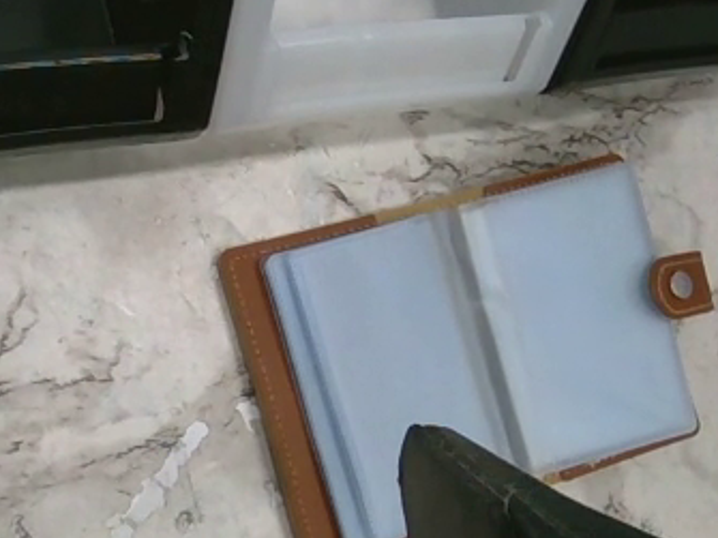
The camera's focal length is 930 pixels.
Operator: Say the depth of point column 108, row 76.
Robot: 22.9 centimetres
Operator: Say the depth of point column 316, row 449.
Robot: 28.1 centimetres
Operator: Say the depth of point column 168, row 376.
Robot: 26.9 centimetres
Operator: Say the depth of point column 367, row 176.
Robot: 31.8 centimetres
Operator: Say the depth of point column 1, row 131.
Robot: 22.2 centimetres
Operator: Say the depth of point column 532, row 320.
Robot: 32.7 centimetres
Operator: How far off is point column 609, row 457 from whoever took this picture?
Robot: 33.4 centimetres
